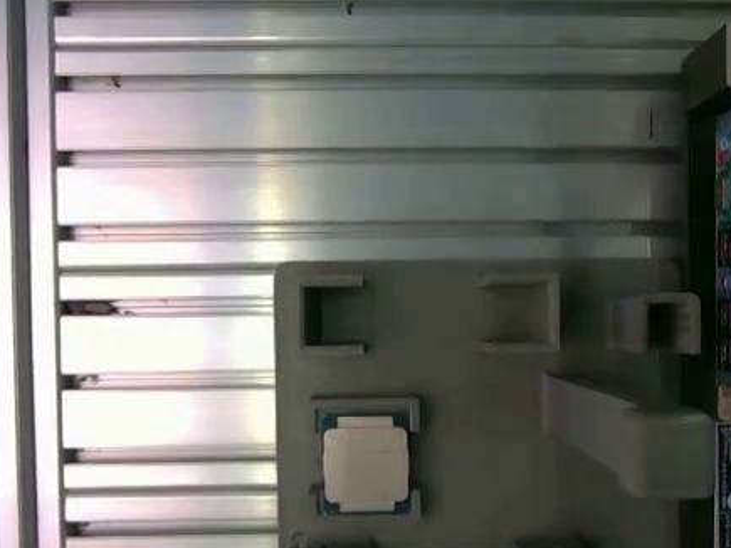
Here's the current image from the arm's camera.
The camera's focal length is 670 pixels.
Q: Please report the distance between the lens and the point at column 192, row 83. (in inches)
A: 14.3 inches
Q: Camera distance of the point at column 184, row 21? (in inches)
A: 14.3 inches
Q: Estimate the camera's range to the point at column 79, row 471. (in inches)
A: 13.9 inches
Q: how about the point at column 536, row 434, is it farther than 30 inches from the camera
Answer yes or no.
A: no
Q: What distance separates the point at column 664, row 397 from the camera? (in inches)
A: 13.6 inches
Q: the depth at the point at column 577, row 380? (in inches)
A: 12.8 inches
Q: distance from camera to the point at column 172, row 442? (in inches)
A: 13.9 inches
